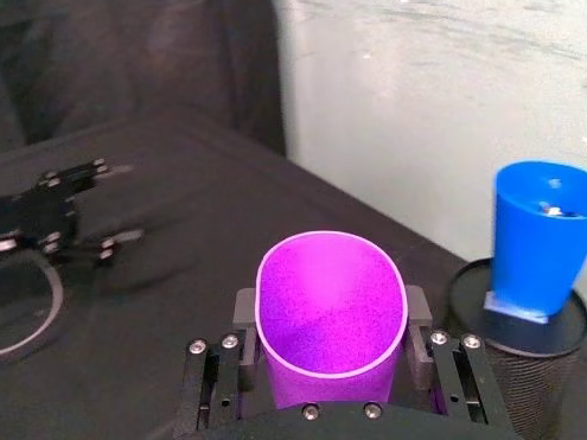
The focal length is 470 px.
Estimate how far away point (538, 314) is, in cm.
28.5
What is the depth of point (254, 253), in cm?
50.1
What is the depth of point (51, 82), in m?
0.750
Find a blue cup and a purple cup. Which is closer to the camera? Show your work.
Blue cup: pixel (529, 211), depth ≈ 24.9 cm
Purple cup: pixel (332, 298), depth ≈ 17.3 cm
Compare the depths: 17.3 < 24.9
Answer: purple cup
